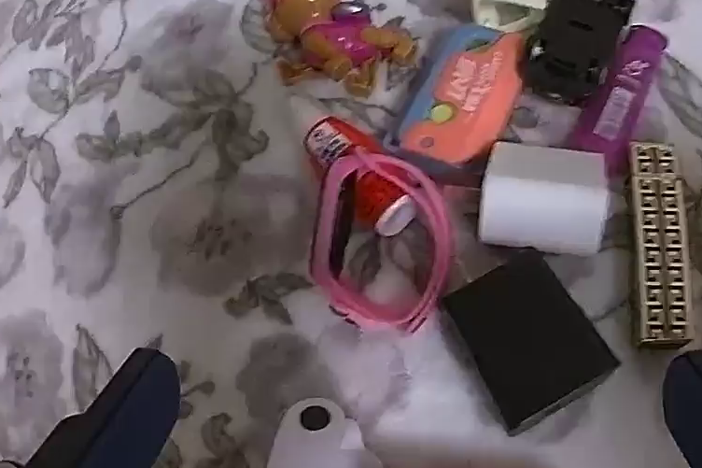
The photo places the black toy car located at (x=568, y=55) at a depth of 22.4 cm.
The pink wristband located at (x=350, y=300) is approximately 4.9 cm in width.
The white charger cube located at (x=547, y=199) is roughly 4.4 cm across.
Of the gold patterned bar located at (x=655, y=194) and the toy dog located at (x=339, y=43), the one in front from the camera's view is the gold patterned bar.
